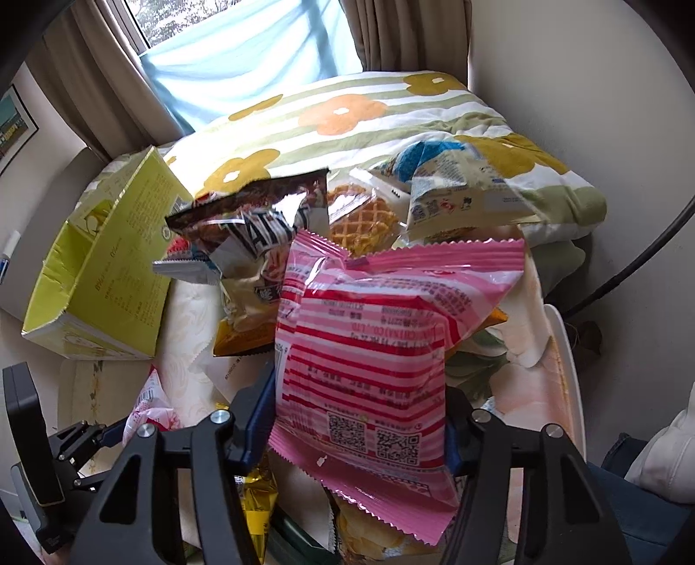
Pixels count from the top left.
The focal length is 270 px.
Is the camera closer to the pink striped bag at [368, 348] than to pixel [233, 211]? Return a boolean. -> True
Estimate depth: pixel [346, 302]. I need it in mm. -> 86 millimetres.
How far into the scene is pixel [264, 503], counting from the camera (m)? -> 0.125 metres.
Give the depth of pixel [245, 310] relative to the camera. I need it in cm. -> 15.7 centimetres.
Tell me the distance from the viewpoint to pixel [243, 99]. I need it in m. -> 1.092 metres.
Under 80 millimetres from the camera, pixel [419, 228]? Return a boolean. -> False
